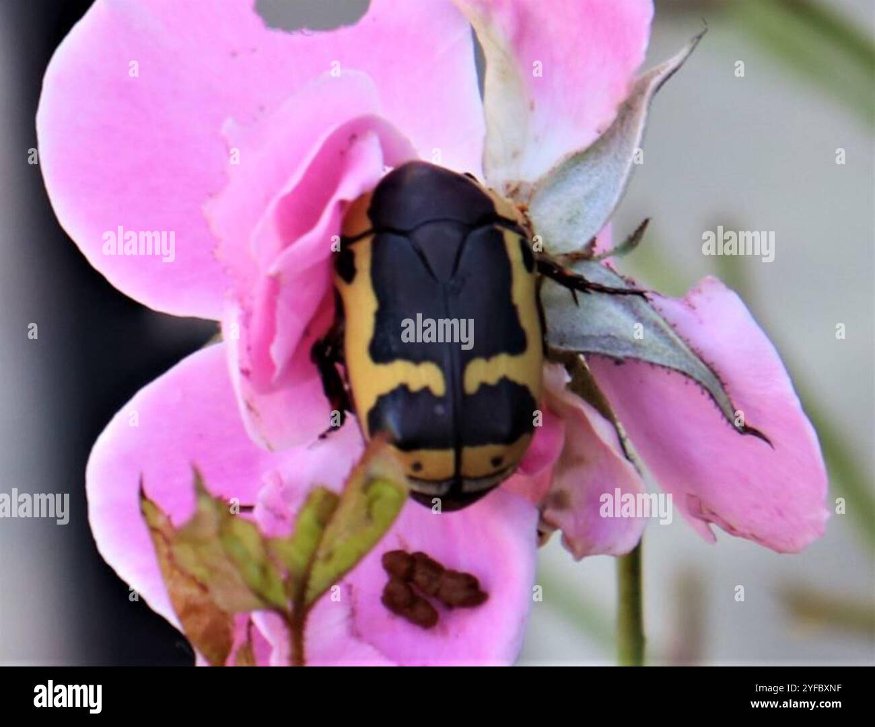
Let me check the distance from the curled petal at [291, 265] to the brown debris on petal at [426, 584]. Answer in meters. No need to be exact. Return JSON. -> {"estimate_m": 0.03}
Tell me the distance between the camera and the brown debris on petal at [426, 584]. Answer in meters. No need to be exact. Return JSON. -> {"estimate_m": 0.13}
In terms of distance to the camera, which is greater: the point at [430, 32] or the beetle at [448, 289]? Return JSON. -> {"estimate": "point at [430, 32]"}
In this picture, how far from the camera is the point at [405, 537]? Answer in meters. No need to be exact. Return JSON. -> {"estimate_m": 0.13}
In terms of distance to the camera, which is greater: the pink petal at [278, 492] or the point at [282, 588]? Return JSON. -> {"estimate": "pink petal at [278, 492]"}
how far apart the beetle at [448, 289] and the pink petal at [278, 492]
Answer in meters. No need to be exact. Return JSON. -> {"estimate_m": 0.02}
